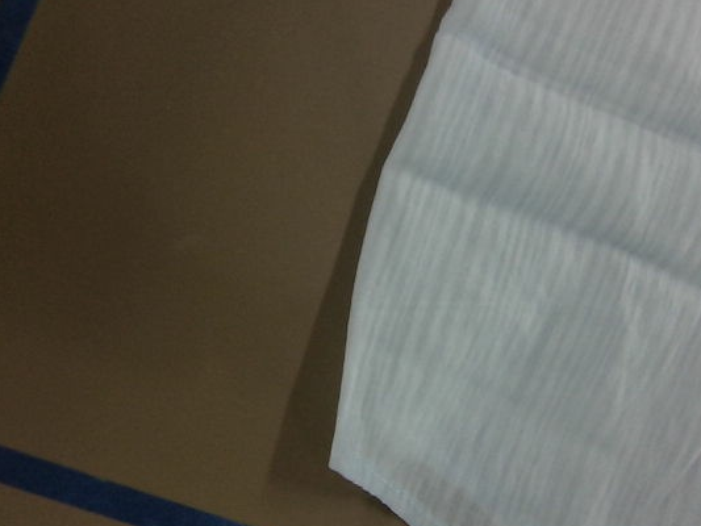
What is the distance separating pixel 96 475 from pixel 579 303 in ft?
0.50

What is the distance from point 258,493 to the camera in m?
0.18

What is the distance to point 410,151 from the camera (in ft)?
0.60

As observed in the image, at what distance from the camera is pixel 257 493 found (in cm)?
17.9

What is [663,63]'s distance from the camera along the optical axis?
0.639ft

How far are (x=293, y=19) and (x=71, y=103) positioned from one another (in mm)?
68

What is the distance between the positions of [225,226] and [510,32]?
10.5 cm

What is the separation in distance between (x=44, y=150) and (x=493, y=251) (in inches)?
5.25

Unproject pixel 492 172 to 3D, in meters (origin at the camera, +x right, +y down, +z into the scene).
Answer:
(0.043, -0.028, 0.187)

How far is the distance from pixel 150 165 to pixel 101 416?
0.07 meters

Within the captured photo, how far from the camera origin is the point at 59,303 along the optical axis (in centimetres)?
17.2

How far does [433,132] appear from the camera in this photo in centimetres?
18.4

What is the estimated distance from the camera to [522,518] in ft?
0.62

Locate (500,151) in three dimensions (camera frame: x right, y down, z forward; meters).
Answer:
(0.046, -0.034, 0.187)

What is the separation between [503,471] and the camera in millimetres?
188

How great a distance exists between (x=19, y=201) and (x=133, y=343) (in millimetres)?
50

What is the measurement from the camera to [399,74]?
0.18 metres

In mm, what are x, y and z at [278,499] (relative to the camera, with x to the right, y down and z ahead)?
(-21, 70, 180)

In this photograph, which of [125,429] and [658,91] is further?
[658,91]
